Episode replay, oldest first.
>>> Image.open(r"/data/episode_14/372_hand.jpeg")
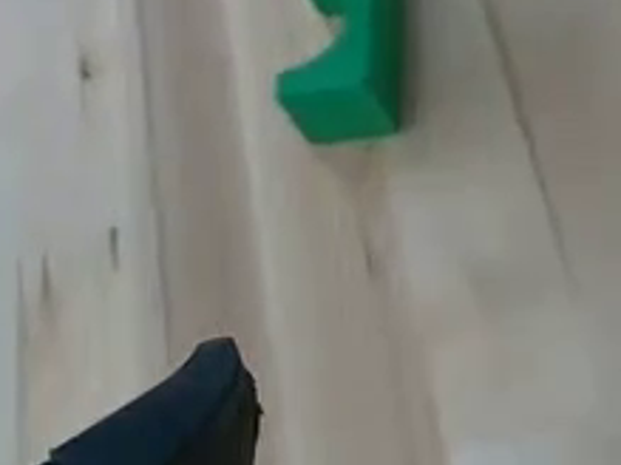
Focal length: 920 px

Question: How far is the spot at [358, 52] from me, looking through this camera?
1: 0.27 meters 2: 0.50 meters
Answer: 1

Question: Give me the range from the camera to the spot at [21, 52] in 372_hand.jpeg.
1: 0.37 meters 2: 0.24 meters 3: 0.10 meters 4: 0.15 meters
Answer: 1

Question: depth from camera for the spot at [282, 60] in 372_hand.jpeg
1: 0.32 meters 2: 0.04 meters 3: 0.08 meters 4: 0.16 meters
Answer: 1

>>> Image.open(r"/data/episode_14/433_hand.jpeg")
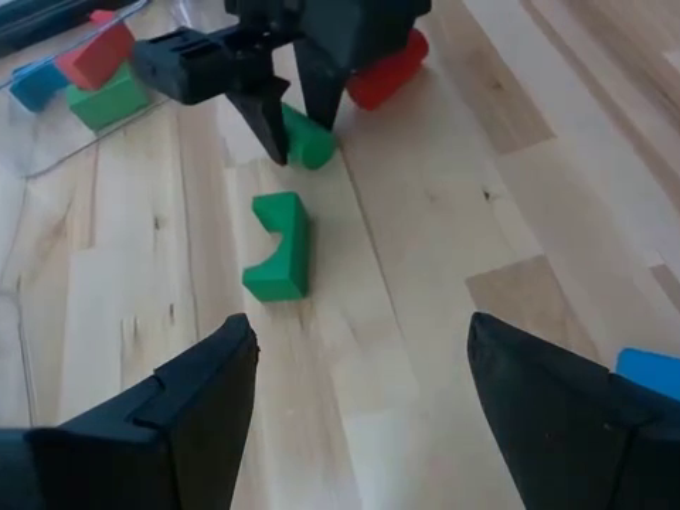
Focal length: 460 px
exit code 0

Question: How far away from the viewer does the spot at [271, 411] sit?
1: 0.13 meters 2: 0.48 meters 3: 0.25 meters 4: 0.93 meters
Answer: 3

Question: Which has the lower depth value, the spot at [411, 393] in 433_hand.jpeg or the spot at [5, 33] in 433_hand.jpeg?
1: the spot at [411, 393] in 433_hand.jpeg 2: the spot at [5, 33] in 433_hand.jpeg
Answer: 1

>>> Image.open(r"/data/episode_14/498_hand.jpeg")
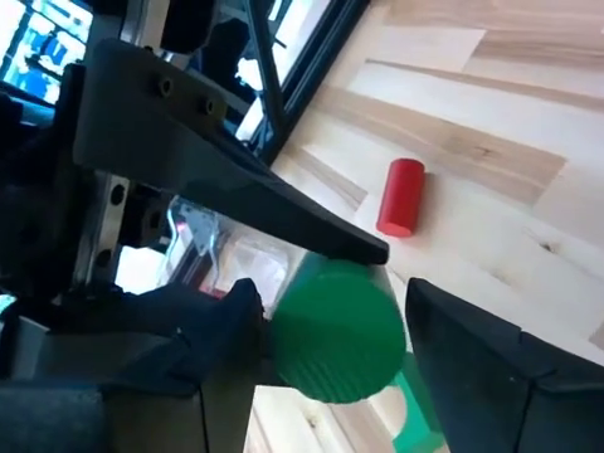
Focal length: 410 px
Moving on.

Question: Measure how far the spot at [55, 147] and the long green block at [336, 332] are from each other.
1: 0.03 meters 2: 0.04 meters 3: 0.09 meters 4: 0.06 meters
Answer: 3

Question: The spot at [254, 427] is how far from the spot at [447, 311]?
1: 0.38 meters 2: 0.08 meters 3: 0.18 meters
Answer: 1

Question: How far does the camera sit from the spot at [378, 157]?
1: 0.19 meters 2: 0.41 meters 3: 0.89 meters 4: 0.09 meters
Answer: 2

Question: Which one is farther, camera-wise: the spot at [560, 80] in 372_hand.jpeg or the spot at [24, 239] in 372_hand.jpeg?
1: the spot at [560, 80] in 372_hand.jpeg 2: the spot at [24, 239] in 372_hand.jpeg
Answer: 2

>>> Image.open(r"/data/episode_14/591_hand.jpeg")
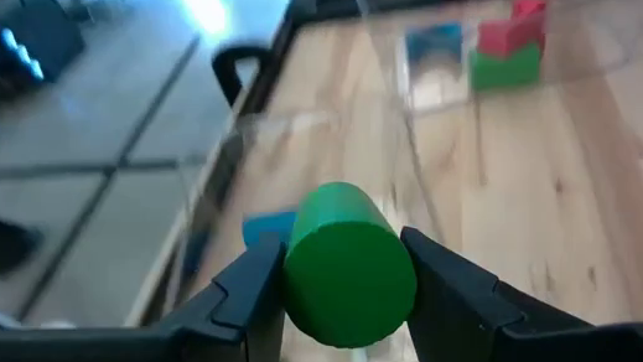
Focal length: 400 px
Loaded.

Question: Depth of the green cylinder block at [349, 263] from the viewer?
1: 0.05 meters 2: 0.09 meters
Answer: 2

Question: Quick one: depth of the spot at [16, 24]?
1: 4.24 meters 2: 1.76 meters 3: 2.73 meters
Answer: 3

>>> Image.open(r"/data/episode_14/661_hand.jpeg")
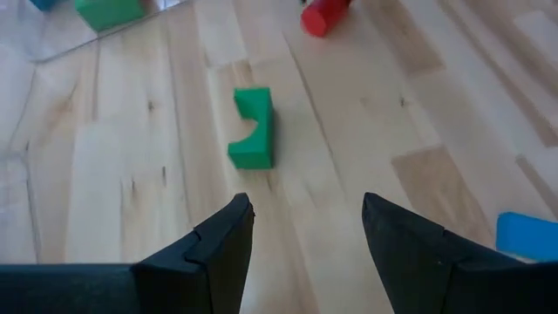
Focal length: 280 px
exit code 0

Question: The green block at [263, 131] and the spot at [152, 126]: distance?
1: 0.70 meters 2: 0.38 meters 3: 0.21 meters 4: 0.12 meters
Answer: 4

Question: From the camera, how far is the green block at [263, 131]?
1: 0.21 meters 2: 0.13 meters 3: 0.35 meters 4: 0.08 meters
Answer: 1

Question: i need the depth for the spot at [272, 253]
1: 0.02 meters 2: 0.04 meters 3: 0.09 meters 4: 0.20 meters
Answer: 4

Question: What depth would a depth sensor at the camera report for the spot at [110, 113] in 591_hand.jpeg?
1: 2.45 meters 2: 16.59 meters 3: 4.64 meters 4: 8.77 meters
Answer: 1

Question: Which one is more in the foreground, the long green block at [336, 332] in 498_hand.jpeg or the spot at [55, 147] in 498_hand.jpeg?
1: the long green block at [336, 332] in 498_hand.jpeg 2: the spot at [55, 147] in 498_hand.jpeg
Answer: 1

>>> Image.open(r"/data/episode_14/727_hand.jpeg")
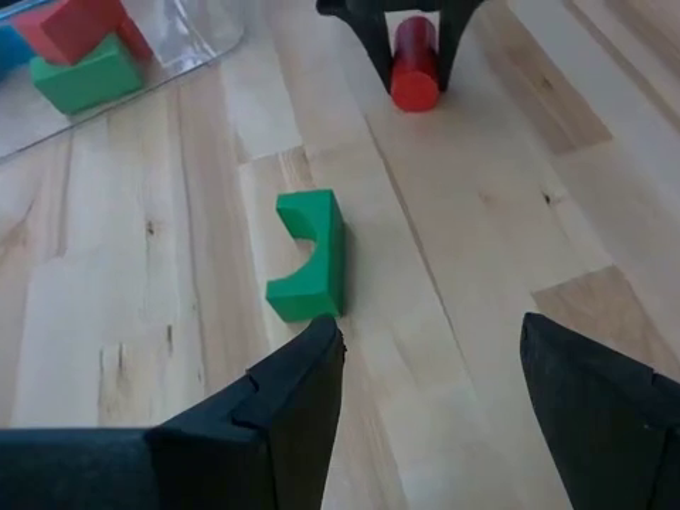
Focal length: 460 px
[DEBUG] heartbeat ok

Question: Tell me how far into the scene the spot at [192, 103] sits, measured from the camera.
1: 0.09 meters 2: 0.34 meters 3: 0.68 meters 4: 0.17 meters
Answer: 2

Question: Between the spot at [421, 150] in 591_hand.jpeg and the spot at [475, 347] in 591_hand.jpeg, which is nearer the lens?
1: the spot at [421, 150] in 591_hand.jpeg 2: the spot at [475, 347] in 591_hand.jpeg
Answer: 2

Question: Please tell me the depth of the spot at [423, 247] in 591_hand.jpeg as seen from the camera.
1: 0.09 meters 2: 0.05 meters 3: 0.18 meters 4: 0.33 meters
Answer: 1

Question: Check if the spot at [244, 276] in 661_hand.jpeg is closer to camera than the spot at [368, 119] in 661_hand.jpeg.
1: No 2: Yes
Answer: 2

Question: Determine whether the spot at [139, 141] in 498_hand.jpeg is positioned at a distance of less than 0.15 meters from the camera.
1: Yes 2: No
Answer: 1

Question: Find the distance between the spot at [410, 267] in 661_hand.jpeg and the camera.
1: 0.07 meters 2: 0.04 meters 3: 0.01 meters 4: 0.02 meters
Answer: 1

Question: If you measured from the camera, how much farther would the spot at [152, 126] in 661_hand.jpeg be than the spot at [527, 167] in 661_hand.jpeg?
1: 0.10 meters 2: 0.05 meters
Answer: 2

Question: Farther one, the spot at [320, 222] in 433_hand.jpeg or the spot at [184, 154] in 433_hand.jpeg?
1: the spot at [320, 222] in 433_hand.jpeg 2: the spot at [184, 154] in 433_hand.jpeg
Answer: 2

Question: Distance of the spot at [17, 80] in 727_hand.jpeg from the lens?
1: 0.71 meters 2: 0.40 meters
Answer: 2

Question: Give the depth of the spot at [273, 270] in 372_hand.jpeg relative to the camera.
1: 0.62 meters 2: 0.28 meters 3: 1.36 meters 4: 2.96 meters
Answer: 2

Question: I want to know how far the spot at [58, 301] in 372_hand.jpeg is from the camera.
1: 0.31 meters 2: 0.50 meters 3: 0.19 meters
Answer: 1

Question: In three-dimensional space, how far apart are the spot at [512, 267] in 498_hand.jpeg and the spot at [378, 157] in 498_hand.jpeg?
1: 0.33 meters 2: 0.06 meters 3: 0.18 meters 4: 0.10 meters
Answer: 3

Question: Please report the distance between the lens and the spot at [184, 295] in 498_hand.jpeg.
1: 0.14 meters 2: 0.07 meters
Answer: 1

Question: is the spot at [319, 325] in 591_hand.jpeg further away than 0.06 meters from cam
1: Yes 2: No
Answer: 1

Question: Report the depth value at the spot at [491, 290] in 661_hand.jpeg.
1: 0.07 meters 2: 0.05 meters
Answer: 2

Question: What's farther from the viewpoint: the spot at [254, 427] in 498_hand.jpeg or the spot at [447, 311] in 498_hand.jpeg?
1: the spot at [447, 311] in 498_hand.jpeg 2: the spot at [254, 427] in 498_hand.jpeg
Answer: 2

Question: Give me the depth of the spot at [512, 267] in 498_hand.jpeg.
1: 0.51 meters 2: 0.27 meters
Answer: 2

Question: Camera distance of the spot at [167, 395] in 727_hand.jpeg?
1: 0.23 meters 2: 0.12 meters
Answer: 1

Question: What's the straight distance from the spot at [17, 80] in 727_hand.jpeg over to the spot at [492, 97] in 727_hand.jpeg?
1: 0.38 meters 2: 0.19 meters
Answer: 1

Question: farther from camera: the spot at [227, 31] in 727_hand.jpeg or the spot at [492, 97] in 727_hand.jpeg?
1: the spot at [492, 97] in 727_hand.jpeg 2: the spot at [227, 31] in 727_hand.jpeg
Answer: 2

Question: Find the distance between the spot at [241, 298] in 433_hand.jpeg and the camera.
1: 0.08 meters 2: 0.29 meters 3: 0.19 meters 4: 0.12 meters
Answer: 2

